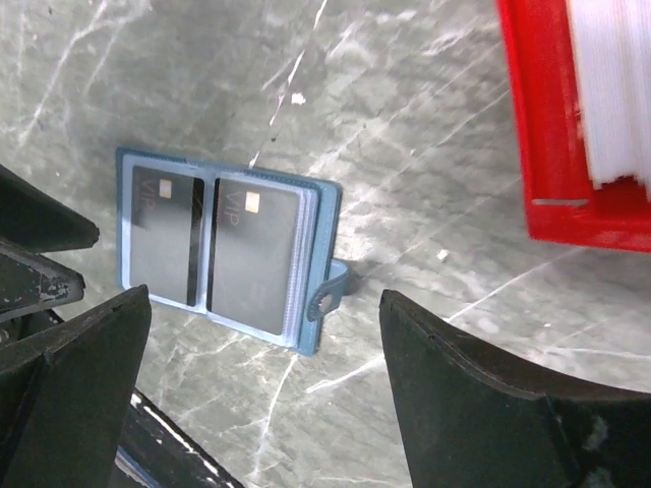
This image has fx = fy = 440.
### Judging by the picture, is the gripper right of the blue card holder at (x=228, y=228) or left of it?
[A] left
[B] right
[B]

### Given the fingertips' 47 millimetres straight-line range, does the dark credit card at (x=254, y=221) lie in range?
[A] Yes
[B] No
[B]

